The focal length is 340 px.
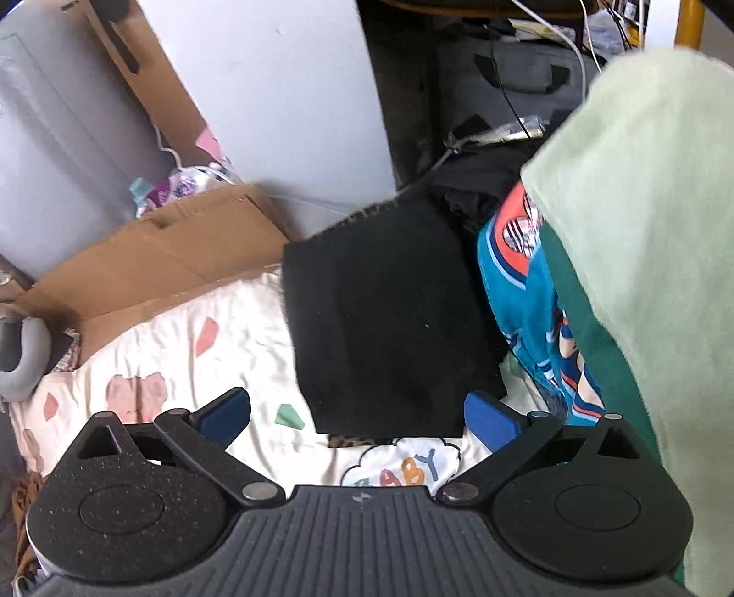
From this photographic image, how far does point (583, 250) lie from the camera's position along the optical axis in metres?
0.218

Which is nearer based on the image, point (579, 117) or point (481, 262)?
point (579, 117)

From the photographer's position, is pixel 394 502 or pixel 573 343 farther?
pixel 573 343

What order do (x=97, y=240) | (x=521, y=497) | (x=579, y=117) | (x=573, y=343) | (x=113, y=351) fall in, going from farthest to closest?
(x=113, y=351), (x=97, y=240), (x=573, y=343), (x=579, y=117), (x=521, y=497)

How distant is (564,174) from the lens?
22.2 centimetres

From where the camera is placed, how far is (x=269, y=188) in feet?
1.686

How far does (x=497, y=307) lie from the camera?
440 mm

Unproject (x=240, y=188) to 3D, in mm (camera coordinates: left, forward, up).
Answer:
(195, 484, 192)

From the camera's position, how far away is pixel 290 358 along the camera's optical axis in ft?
1.829

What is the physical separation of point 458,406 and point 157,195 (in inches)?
25.47

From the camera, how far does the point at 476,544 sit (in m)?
0.043

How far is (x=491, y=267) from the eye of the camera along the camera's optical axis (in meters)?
0.407

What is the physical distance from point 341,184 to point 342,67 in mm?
210

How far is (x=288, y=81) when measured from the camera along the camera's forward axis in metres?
0.362

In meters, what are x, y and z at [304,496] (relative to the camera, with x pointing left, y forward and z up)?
(0.011, 0.056, -0.034)

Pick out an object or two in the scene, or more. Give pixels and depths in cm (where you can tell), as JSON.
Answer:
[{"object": "folded black garment", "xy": [390, 331], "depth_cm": 44.8}, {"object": "glossy blue printed garment", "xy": [523, 294]}, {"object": "cream printed bedsheet", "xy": [239, 349], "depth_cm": 58.9}]

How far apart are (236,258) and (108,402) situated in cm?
45.8

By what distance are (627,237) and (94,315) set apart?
112.9 cm
